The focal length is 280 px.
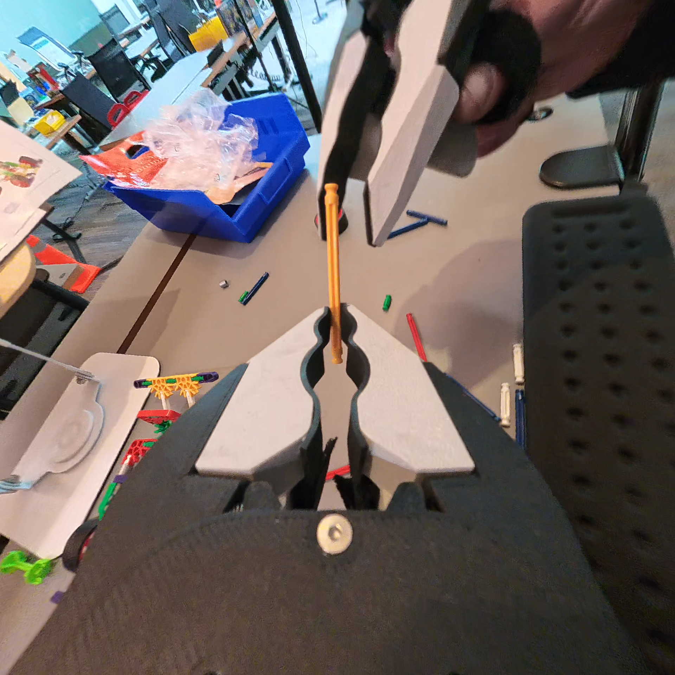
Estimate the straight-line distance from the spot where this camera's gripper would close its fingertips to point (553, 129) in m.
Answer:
0.408

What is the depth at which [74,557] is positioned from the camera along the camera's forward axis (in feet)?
0.776

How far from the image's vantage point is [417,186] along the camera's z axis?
0.379 metres

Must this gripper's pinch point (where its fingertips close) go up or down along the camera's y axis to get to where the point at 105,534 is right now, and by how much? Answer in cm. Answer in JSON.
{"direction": "down", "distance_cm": 5.2}

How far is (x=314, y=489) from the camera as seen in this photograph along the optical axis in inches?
9.17

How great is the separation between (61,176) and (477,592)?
1.488 feet

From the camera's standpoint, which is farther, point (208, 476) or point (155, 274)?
point (155, 274)

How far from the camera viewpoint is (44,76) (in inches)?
122.40

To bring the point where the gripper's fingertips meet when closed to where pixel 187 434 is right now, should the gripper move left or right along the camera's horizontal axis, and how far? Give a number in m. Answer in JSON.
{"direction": "left", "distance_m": 0.038}

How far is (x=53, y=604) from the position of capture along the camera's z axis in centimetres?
26.6

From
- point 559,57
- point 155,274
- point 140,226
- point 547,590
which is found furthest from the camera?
point 140,226

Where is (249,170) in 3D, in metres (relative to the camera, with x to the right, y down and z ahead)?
(-0.153, -0.288, 0.488)

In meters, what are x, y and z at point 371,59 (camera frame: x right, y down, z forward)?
(0.017, -0.136, 0.138)

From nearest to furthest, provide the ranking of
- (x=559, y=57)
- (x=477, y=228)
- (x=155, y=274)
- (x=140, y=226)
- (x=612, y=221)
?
(x=559, y=57)
(x=612, y=221)
(x=477, y=228)
(x=155, y=274)
(x=140, y=226)

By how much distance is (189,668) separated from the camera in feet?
0.120

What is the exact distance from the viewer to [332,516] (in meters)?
0.052

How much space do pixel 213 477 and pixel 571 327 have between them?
0.860ft

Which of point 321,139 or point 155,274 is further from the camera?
point 155,274

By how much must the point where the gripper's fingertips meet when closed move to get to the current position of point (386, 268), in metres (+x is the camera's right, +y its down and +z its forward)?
(0.058, -0.066, 0.180)

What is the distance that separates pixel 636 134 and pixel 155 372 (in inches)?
24.44

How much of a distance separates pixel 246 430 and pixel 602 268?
0.977 feet

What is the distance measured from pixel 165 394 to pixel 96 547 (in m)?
0.296

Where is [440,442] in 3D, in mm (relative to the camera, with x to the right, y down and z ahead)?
(25, 26, 69)

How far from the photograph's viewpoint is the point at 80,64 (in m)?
3.146

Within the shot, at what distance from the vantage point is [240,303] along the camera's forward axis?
1.262ft

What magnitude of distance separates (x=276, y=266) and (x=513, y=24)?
324 millimetres

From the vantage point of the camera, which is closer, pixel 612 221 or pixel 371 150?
pixel 371 150
